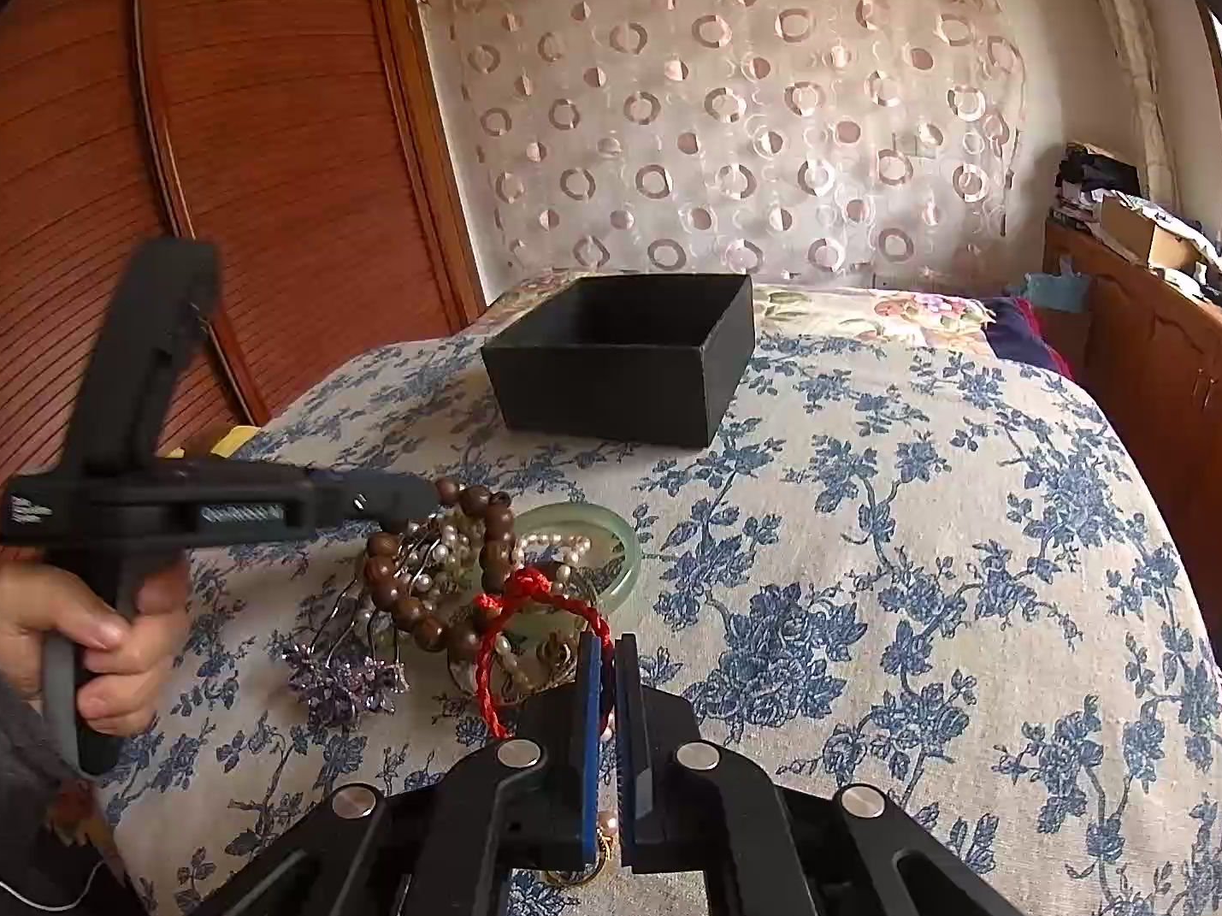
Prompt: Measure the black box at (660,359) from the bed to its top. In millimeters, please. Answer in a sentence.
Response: It's 57 millimetres tall.

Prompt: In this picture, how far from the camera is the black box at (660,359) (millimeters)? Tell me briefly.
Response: 239 millimetres from the camera.

